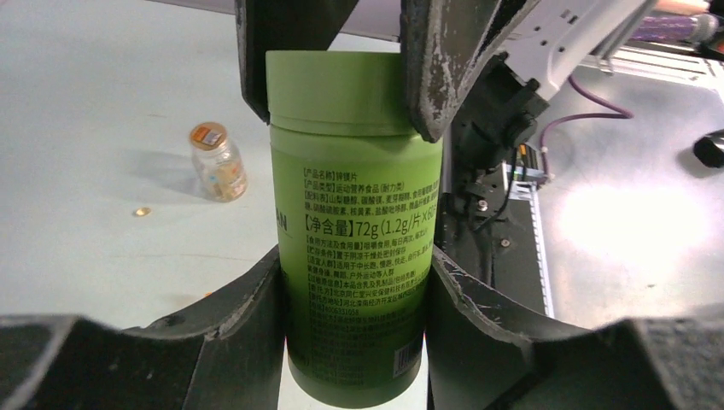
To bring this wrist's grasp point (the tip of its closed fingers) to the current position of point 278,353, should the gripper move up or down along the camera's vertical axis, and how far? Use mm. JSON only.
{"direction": "down", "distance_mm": 23}

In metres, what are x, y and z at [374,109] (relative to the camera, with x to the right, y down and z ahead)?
(0.002, -0.022, 0.085)

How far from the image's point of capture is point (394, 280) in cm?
10.4

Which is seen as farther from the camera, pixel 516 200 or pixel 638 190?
pixel 638 190

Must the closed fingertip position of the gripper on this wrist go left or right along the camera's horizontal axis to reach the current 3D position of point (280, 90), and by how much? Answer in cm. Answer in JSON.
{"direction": "left", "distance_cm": 2.0}

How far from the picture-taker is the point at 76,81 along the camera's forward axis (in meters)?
0.52

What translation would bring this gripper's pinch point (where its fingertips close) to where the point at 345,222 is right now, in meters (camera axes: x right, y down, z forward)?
(-0.003, -0.015, -0.054)

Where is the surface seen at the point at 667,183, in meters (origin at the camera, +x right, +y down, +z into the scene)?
(0.448, -0.033, 0.539)

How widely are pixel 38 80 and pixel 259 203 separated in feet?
1.23

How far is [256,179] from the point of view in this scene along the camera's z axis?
18.34 inches

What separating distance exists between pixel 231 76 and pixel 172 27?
15.2 centimetres

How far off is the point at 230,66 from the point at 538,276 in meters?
0.53

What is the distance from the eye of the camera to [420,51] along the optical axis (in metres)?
0.07

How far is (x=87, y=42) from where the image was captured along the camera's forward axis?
1.826 feet

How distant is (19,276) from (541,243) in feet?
1.93

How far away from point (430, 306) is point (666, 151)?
65.5 centimetres

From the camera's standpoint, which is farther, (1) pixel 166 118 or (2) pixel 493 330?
(1) pixel 166 118

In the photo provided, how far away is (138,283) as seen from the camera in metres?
0.39

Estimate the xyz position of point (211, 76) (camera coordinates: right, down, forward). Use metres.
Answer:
(-0.229, -0.193, 0.547)

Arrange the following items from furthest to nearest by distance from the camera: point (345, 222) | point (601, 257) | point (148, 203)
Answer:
point (601, 257) → point (148, 203) → point (345, 222)

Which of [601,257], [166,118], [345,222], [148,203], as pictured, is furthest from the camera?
[166,118]

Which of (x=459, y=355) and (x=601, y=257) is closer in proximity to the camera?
(x=459, y=355)

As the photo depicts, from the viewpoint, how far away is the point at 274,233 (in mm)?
432

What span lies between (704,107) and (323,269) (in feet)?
2.73

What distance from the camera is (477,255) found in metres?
0.44

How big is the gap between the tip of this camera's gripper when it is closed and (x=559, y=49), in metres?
0.33

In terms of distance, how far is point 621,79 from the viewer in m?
0.65
